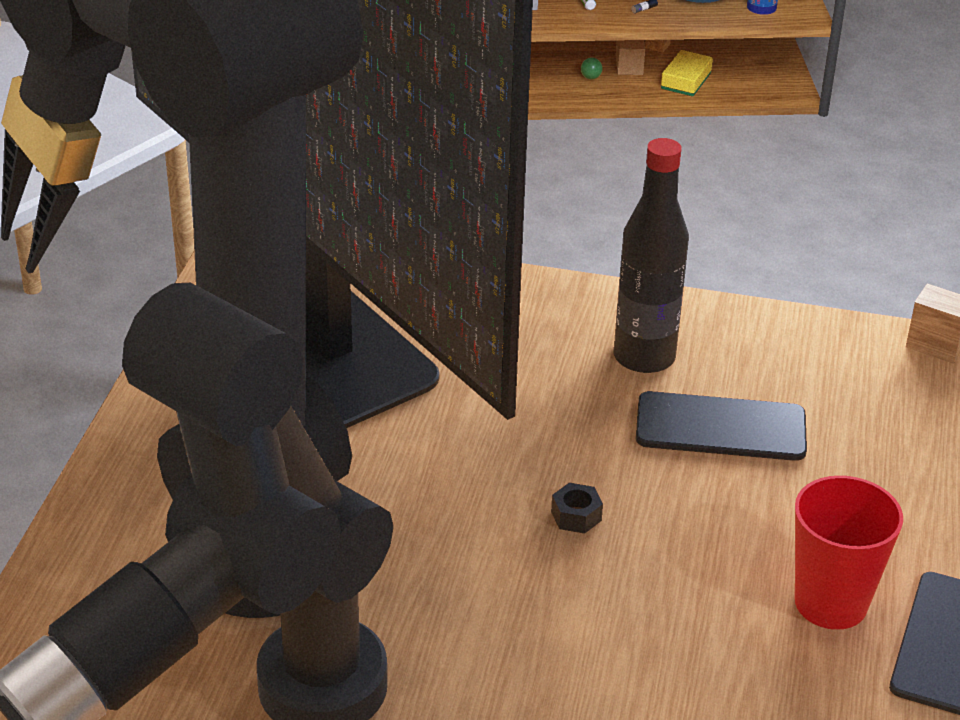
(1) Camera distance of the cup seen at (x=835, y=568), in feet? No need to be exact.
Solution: 5
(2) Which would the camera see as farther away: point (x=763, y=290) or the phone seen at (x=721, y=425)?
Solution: point (x=763, y=290)
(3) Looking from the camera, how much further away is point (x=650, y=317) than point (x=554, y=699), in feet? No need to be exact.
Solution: 1
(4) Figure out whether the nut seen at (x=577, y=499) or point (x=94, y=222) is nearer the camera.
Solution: nut seen at (x=577, y=499)
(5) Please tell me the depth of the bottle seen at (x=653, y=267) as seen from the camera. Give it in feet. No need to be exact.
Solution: 6
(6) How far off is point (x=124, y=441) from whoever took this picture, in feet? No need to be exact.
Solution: 5
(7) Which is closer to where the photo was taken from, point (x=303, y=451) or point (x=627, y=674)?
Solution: point (x=303, y=451)
